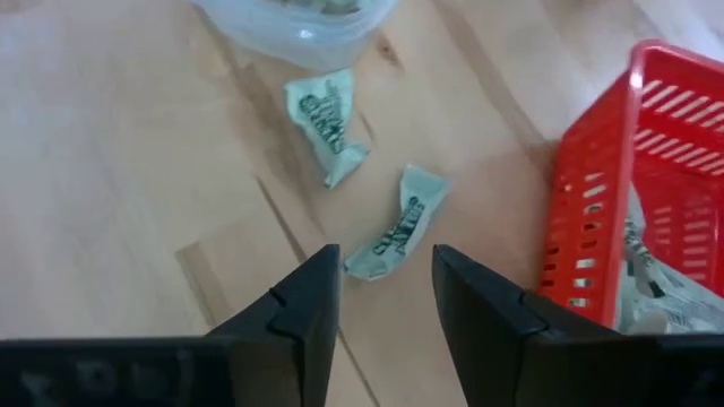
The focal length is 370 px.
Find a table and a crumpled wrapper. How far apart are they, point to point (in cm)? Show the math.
Table: at (125, 204), depth ≈ 15.3 cm
Crumpled wrapper: at (398, 226), depth ≈ 15.6 cm
Offset in the image plane ≈ 11.5 cm
Depth offset = 15.6 - 15.3 = 0.3 cm
Straight-line distance = sqrt(offset in the image plane^2 + depth offset^2) = sqrt(11.5^2 + 0.3^2) = 11.5 cm
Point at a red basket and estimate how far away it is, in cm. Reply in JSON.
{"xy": [600, 192], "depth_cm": 13.2}
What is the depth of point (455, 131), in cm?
17.8
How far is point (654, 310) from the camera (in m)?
0.152
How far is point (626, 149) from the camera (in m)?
0.123
